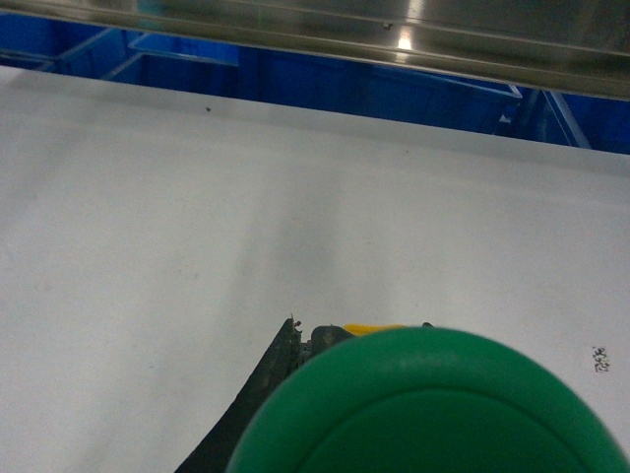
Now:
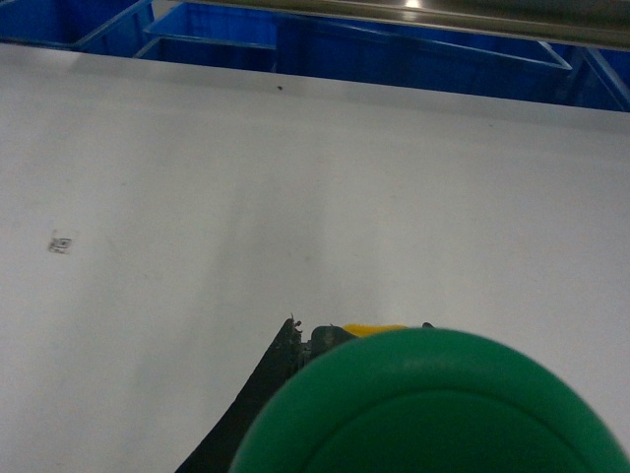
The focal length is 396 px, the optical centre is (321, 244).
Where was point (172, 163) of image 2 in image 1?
[113, 182]
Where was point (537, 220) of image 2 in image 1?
[465, 251]
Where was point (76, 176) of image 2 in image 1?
[16, 192]
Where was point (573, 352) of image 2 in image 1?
hidden
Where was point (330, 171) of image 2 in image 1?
[266, 196]
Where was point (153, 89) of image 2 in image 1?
[107, 108]
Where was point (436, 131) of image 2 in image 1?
[379, 159]
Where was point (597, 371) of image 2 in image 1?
hidden
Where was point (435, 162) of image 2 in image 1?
[372, 190]
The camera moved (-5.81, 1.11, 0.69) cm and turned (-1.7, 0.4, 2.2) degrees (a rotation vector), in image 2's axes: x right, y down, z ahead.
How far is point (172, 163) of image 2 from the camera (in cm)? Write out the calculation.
Match in image 1: (113, 182)
Lens distortion: small
Without the rotation = (113, 182) rotated by (1.7, -0.4, -2.2) degrees = (106, 178)
Disparity in x = 106 - 172 = -66 px
Pixels from centre = 106 - 321 = -215 px
Depth = (focal length · move right - pixels from centre · move ahead) / disparity = (396 · (-5.81) - (-215) · 0.69) / (-66) = (-2300.76 - (-148.35)) / (-66) = -2152.41 / (-66) = 32.6 cm
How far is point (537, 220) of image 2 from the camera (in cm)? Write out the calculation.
Match in image 1: (465, 251)
Lens distortion: small
Without the rotation = (465, 251) rotated by (1.7, -0.4, -2.2) degrees = (462, 234)
Disparity in x = 462 - 537 = -75 px
Pixels from centre = 462 - 321 = 141 px
Depth = (focal length · move right - pixels from centre · move ahead) / disparity = (396 · (-5.81) - 141 · 0.69) / (-75) = (-2300.76 - 97.29) / (-75) = -2398.05 / (-75) = 32.0 cm
